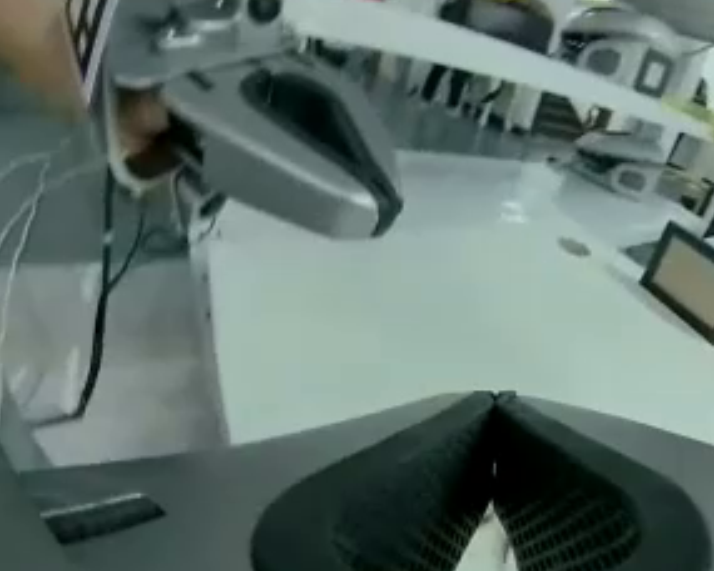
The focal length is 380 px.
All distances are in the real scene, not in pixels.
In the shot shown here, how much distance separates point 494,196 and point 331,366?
82.5cm

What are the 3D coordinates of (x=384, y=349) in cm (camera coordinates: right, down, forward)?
(2.3, 5.6, 34.2)

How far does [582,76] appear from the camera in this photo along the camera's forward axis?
494 millimetres

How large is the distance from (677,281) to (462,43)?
1.447ft

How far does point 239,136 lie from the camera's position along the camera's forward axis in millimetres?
138

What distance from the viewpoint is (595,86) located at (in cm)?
51.7

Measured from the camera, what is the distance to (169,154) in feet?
0.572

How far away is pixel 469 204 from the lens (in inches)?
35.41

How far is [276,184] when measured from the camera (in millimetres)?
142

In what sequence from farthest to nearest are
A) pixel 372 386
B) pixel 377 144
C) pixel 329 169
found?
pixel 372 386 > pixel 377 144 > pixel 329 169

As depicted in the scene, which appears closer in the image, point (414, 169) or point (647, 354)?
point (647, 354)

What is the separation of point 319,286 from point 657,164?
146.3cm

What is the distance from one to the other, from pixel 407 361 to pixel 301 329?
0.312 feet

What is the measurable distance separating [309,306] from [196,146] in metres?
0.234

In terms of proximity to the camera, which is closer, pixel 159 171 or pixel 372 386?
pixel 159 171

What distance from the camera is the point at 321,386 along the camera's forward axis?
0.305 m

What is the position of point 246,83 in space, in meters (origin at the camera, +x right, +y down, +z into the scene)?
(-0.054, -0.085, 0.159)

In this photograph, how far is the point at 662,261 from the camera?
40.6 centimetres

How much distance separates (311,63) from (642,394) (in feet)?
1.278

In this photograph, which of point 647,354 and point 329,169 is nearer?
point 329,169

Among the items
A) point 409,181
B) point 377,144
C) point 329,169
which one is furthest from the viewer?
point 409,181

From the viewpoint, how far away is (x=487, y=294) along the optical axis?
41.8cm

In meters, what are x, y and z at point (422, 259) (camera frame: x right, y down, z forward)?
(0.078, -0.031, 0.463)
